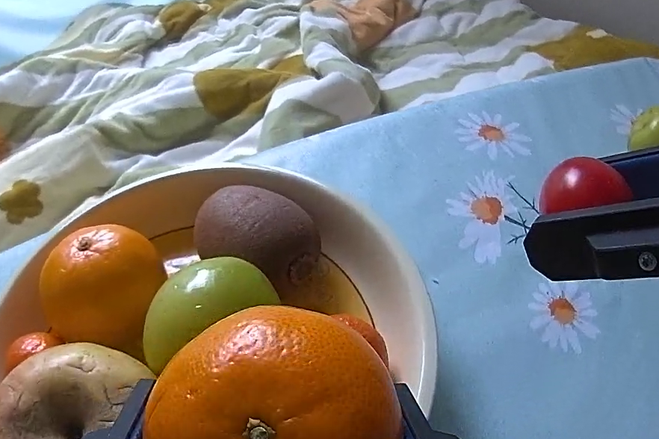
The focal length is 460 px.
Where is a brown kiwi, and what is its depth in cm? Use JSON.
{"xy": [258, 225], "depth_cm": 19.4}
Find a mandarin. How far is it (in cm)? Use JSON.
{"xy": [275, 417], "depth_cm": 8.0}
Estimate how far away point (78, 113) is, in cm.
71.2
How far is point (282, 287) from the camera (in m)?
0.192
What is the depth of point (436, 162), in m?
0.266
